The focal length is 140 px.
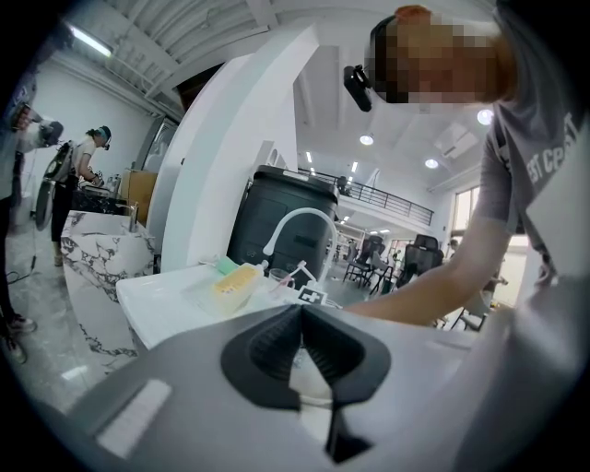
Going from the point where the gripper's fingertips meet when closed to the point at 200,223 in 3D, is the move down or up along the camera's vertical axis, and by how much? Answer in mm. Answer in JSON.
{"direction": "up", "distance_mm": 101}

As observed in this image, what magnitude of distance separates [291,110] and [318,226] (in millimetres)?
2904

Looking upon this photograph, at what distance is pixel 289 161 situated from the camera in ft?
9.431

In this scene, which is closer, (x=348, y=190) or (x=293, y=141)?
(x=293, y=141)

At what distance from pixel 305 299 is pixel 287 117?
3.072 meters

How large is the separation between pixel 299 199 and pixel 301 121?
21.923 feet

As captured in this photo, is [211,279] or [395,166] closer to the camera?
[211,279]

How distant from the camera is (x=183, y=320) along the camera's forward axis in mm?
255

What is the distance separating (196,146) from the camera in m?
0.455

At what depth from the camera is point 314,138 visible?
564.3 centimetres

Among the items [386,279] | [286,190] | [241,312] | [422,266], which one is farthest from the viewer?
[386,279]

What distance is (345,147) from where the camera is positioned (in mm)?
5469

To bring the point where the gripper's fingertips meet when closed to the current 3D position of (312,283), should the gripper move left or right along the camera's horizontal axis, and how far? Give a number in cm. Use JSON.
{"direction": "right", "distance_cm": 4.6}

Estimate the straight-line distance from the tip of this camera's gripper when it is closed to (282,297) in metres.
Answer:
0.448

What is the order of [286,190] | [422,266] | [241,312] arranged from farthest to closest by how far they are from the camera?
1. [422,266]
2. [286,190]
3. [241,312]

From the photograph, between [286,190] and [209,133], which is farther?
[286,190]

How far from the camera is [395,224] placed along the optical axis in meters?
5.308

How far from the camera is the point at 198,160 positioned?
451 millimetres

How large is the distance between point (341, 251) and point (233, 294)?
5.446m

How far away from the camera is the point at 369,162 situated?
213.17 inches

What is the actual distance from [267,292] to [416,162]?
7.467 metres

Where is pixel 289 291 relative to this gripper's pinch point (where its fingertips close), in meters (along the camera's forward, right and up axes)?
(0.426, -0.044, -0.173)

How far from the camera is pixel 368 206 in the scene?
5.471 meters

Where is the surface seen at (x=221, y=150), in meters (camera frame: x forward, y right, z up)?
(0.450, -0.294, 0.328)

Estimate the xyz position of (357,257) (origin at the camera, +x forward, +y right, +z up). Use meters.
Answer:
(3.106, 1.391, -0.521)

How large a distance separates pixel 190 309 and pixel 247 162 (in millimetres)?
646

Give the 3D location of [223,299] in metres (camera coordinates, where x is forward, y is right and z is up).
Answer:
(0.361, -0.219, -0.188)
